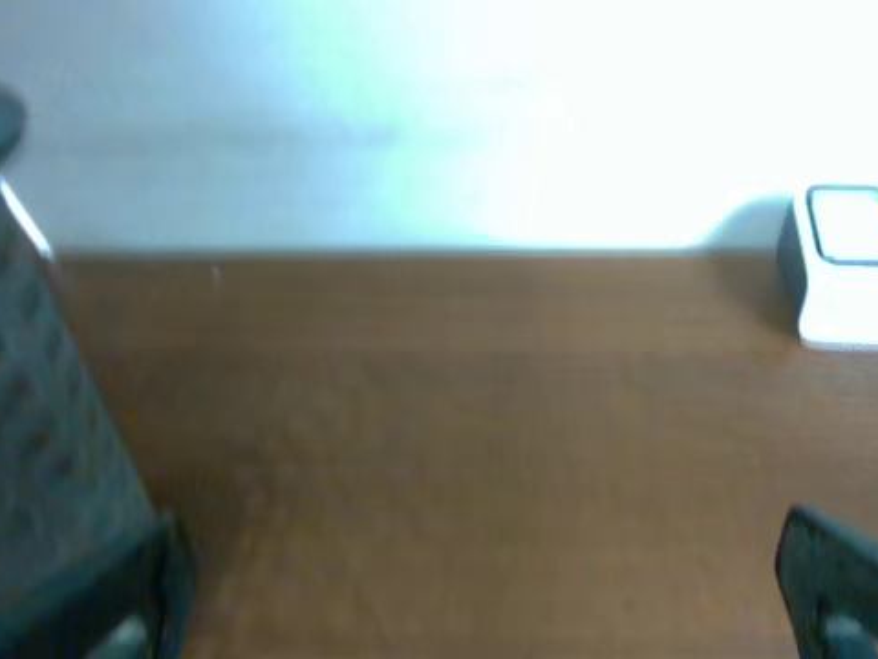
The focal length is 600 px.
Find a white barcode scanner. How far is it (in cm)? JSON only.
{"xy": [847, 249], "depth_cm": 47.2}
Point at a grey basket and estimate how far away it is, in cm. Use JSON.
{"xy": [22, 491], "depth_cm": 24.4}
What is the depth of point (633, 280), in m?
0.552
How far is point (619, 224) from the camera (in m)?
0.613
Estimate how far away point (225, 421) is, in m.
0.447
